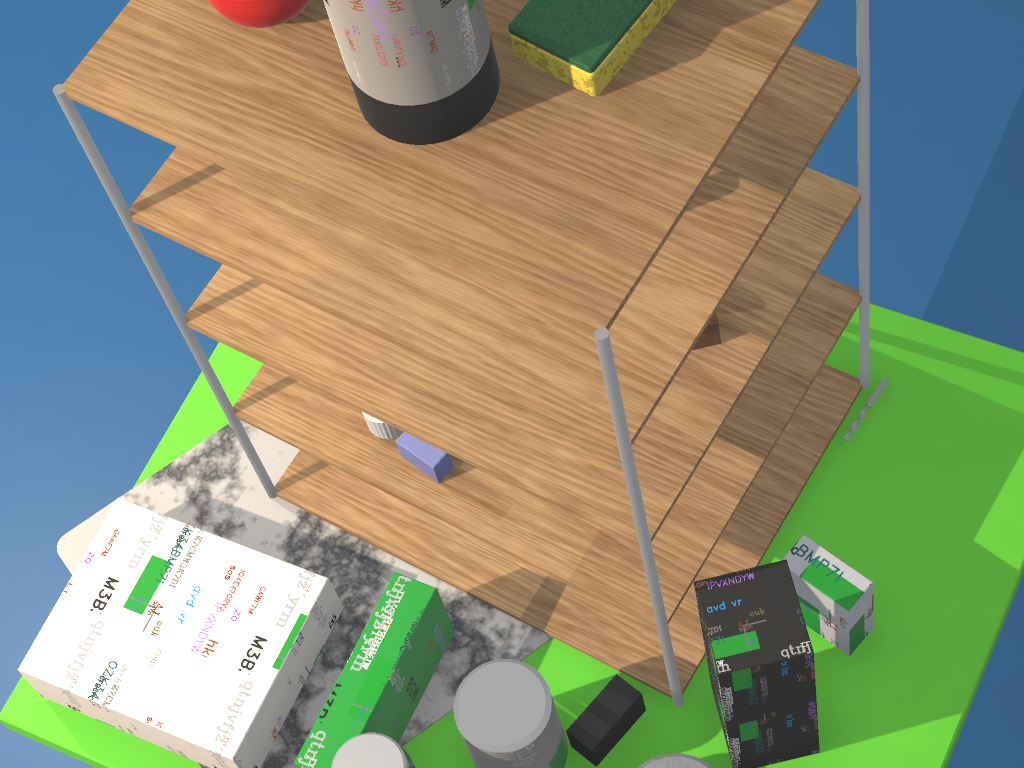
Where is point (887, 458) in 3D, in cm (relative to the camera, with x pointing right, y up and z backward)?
(30.8, -6.1, -182.6)

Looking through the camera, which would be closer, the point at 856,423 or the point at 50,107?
the point at 856,423

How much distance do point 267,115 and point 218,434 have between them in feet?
2.008

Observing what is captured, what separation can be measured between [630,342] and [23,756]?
59.40 inches

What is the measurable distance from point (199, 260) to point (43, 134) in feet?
1.101

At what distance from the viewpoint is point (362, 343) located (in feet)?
5.263

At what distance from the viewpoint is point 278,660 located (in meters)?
1.745

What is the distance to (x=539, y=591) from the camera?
1.802m

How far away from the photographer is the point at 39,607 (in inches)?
109.16

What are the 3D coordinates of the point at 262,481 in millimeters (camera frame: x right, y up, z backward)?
(-209, -81, -1857)

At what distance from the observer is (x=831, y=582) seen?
5.516ft

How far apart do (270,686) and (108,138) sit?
1.546 meters

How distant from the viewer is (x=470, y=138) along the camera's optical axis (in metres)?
1.327

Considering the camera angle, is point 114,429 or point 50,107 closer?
point 114,429

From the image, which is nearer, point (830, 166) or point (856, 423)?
point (856, 423)

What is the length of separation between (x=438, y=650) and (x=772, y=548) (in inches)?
11.12

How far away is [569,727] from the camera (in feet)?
5.616

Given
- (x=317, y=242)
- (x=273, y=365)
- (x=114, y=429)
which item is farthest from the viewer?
(x=114, y=429)

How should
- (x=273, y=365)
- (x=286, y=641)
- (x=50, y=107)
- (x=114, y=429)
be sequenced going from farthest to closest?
(x=50, y=107) → (x=114, y=429) → (x=286, y=641) → (x=273, y=365)

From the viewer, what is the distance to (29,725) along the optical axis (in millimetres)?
1817

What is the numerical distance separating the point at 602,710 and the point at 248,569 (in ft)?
1.013

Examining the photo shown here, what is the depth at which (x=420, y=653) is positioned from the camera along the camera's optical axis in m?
1.740

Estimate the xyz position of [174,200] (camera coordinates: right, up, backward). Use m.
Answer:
(-0.230, 0.125, -1.513)
